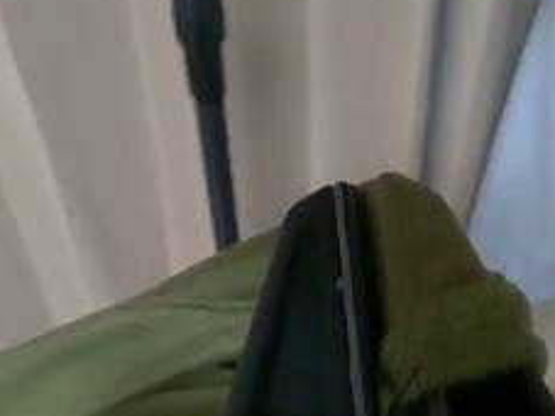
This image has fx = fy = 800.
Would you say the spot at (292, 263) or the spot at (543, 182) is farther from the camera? The spot at (543, 182).
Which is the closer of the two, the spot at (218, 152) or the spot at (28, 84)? The spot at (218, 152).
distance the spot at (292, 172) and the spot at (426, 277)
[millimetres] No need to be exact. 813 mm.
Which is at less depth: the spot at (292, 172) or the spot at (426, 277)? The spot at (426, 277).
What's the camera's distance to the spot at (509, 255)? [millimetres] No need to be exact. 858 mm.
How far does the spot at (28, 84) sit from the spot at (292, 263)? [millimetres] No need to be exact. 712 mm.
